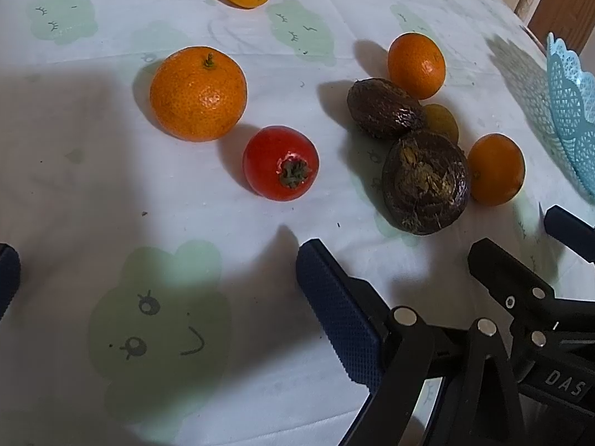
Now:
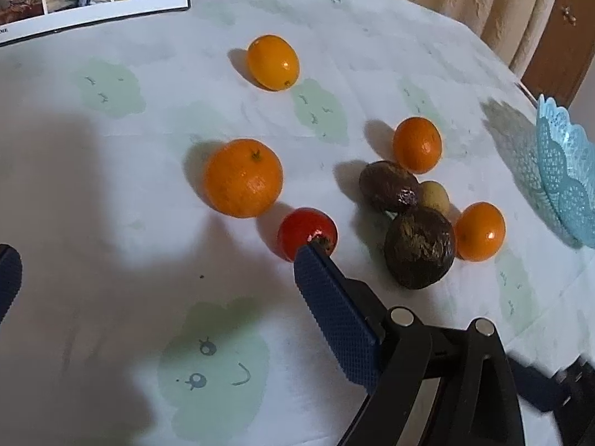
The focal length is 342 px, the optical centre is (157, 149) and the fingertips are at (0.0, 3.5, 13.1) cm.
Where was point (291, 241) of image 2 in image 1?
[258, 167]
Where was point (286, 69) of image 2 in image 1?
out of view
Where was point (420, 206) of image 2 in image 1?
[423, 130]
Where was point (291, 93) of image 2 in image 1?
[267, 11]
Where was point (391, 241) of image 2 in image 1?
[390, 173]
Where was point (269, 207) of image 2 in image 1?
[231, 127]
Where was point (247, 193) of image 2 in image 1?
[197, 107]
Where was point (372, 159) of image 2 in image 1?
[363, 77]
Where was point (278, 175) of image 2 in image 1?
[240, 87]
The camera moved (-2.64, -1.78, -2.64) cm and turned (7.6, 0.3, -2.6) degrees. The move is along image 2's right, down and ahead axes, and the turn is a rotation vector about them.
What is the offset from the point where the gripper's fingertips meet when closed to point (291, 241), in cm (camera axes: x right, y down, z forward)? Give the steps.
Same point in image 1: (258, 167)
Lens distortion: too large to triangulate
Estimated depth ≈ 14.1 cm
Right of the camera ≈ 6.0 cm
Down from the camera ≈ 4.2 cm
Offset = (right, down, depth) - fingertips = (6.0, 4.2, 14.1) - (0.0, 3.5, 13.1) = (6.0, 0.7, 1.0) cm
Would the fingertips close on that exact spot? no
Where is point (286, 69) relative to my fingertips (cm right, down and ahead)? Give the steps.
Same point in image 1: out of view, so can't triangulate
Estimated depth ≈ 22.7 cm
Right of the camera ≈ 9.2 cm
Down from the camera ≈ -5.7 cm
Offset = (right, down, depth) - fingertips = (9.2, -5.7, 22.7) - (0.0, 3.5, 13.1) = (9.2, -9.2, 9.6) cm
Would the fingertips close on that exact spot? no
